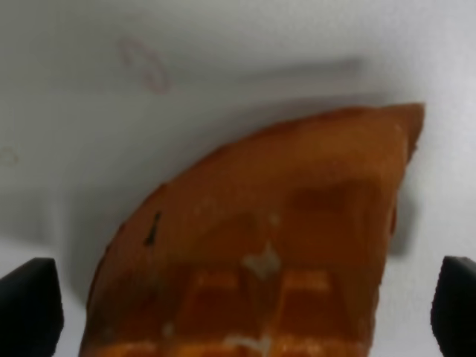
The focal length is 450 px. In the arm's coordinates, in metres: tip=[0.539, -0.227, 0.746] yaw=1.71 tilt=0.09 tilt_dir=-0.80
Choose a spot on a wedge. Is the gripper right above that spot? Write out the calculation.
Wedge: pixel (268, 246)
Going straight down, the gripper lands at: (253, 296)
Gap right in the picture ~ 0.003 m
Gap up in the picture ~ 0.024 m
Picture right, in the arm's axes = (cos(yaw), sin(yaw)) = (cos(1.71), sin(1.71)) = (-0.139, 0.990)
Picture up, in the arm's axes = (-sin(yaw), cos(yaw)) = (-0.990, -0.139)
Move = gap right * picture right + gap up * picture up = 0.003 * (-0.139, 0.990) + 0.024 * (-0.990, -0.139) = (-0.024, 0.000) m
Target = tip + move = (0.539, -0.227) + (-0.024, 0.000) = (0.515, -0.227) m
Length of the move = sqrt((-0.024)**2 + 0.000**2) = 0.024 m
Lined up (within 0.02 m)? 0.024 >= 0.02, so no
